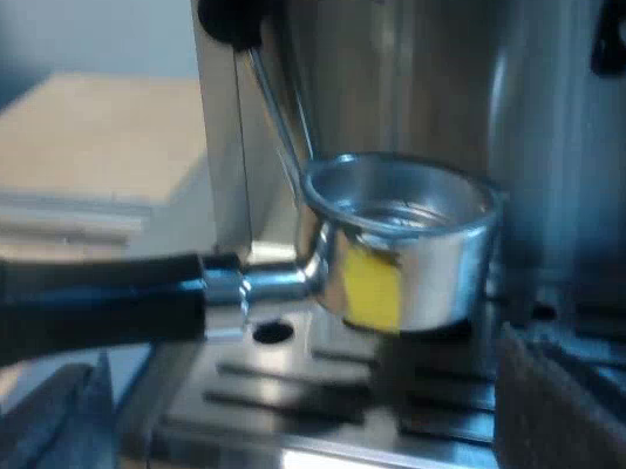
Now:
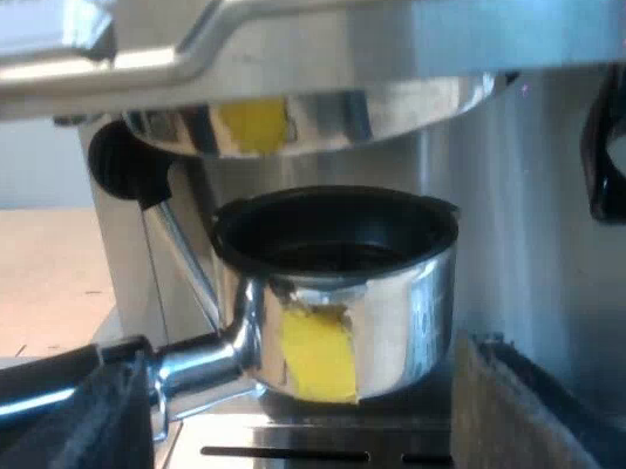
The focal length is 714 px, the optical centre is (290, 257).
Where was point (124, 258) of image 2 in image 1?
[218, 102]
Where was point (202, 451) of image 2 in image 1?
hidden
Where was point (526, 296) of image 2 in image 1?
[551, 157]
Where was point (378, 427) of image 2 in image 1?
hidden
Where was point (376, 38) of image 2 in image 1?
out of view
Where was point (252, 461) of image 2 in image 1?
hidden
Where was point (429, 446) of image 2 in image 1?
hidden
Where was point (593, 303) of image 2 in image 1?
[606, 167]
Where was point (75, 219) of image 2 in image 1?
[162, 89]
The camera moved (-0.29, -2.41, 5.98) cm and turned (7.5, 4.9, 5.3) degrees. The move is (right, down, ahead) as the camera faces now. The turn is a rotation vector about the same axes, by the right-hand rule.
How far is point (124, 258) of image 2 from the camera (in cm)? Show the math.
In image 1: (218, 102)
Lens distortion: small
Without the rotation = (218, 102) rotated by (-7.5, -4.9, -5.3) degrees = (148, 206)
Disparity in y = 206 − 258 = -52 px
Pixels from centre = 206 − 257 = -51 px
Depth = (focal length × move down − pixels from centre × move ahead) ÷ disparity = (714 × (-2.41) − (-51) × 5.98) ÷ (-52) = (-1720.74 − (-304.98)) ÷ (-52) = -1415.76 ÷ (-52) = 27.2 cm
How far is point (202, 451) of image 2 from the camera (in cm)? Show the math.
In image 1: hidden, so can't triangulate
Depth ≈ 29.0 cm
